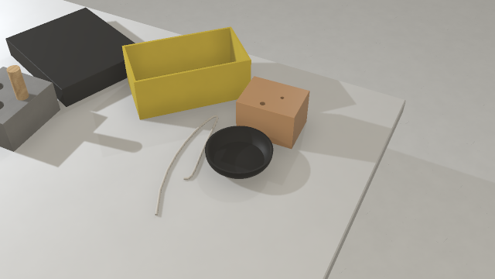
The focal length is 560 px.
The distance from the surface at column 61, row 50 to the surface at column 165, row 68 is 19.0 centimetres.
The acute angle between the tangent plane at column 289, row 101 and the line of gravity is 90 degrees.
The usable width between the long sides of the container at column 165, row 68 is 10.0 centimetres.
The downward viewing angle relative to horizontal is 43 degrees.
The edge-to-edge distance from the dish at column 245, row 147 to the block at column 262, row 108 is 0.5 centimetres.
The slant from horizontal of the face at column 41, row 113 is 90 degrees.
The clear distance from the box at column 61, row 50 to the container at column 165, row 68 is 1.2 centimetres.
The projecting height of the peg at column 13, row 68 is 5.3 centimetres.
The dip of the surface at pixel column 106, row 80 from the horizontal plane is 90 degrees.
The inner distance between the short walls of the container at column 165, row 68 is 18.6 centimetres.
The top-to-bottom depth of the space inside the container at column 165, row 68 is 7.3 centimetres.
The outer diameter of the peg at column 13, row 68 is 1.9 centimetres.
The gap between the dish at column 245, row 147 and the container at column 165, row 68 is 9.1 centimetres.
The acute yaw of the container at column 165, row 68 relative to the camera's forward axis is 70 degrees.
